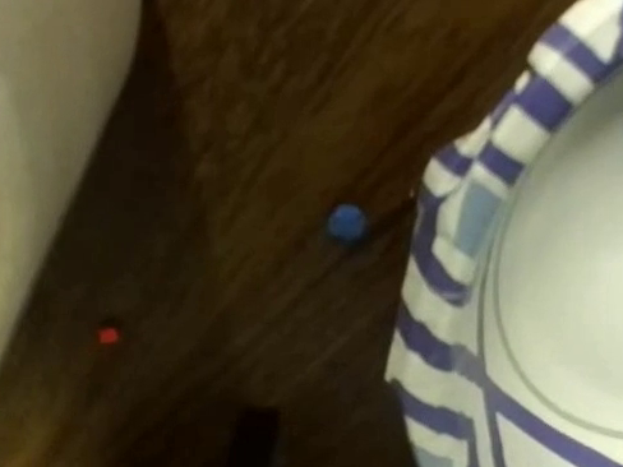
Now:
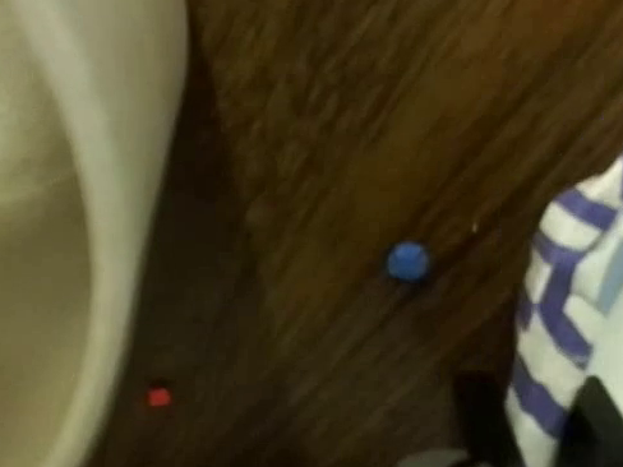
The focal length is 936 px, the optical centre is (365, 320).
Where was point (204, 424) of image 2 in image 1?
[151, 363]
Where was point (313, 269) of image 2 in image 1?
[258, 224]
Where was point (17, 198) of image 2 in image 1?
out of view
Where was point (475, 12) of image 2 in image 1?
out of view
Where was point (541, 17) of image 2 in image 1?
out of view
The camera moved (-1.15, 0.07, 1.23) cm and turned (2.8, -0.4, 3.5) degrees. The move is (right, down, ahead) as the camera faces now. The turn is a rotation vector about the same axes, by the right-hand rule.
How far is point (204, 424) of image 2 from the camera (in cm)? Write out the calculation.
Same point in image 1: (151, 363)
Lens distortion: small
With the camera's turn undone = (151, 363) rotated by (-2.8, 0.4, -3.5) degrees = (161, 422)
Shift in x = 161 - 204 = -43 px
Pixels from centre = 161 - 365 = -204 px
Depth = (focal length × move right - pixels from centre × move ahead) / shift = (936 × (-1.15) - (-204) × 1.23) / (-43) = (-1076.4 - (-250.92)) / (-43) = -825.48 / (-43) = 19.2 cm
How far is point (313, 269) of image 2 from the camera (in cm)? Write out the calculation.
Same point in image 1: (258, 224)
Lens distortion: small
With the camera's turn undone = (258, 224) rotated by (-2.8, 0.4, -3.5) degrees = (261, 277)
Shift in x = 261 - 313 = -52 px
Pixels from centre = 261 - 365 = -104 px
Depth = (focal length × move right - pixels from centre × move ahead) / shift = (936 × (-1.15) - (-104) × 1.23) / (-52) = (-1076.4 - (-127.92)) / (-52) = -948.48 / (-52) = 18.2 cm
